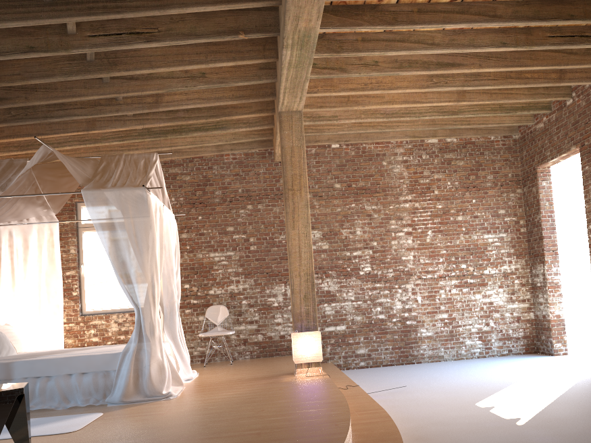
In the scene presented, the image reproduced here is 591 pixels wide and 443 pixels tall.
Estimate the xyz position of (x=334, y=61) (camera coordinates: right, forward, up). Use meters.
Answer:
(0.44, 6.96, 1.82)

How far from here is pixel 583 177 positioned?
8077 mm

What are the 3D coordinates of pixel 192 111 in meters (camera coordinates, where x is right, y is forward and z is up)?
(-1.34, 8.00, 1.43)

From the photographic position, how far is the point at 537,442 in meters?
4.14

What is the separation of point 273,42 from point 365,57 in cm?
122

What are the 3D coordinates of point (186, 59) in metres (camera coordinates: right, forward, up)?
(-1.11, 6.26, 1.64)

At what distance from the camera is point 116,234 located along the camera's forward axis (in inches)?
240

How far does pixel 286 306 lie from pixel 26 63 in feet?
16.7

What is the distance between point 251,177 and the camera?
9.77 m

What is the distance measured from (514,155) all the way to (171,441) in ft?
26.6

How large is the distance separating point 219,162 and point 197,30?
418cm

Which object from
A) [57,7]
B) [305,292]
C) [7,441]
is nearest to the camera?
[7,441]

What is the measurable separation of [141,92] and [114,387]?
2934mm

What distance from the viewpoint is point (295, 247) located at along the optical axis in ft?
23.0

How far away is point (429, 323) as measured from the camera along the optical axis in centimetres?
959

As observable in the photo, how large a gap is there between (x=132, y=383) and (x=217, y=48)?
346 cm

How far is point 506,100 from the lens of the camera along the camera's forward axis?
8.25 m

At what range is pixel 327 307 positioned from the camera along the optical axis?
9.53m

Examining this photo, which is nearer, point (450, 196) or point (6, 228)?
point (6, 228)

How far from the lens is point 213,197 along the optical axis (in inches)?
381

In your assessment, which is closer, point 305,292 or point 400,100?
point 305,292

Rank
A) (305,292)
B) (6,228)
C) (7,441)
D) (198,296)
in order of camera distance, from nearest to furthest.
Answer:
(7,441), (305,292), (6,228), (198,296)

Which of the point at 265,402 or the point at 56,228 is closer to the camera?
the point at 265,402
